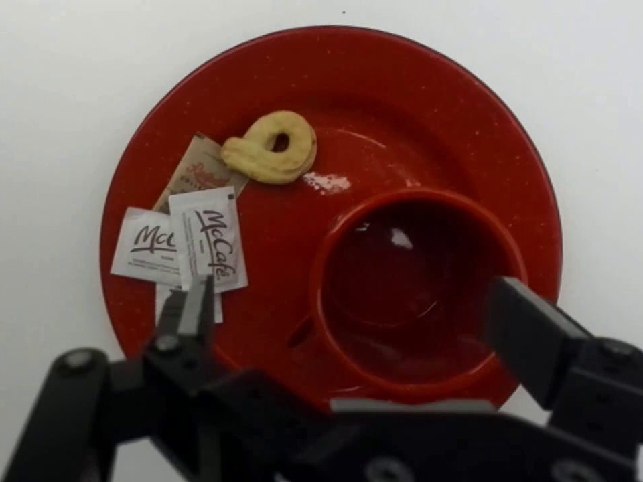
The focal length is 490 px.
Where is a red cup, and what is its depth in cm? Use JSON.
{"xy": [418, 246], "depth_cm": 29.4}
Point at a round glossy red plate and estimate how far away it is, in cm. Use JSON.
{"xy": [415, 126], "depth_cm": 28.0}
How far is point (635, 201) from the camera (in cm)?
28.3
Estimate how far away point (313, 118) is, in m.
0.291
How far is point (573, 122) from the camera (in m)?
0.284
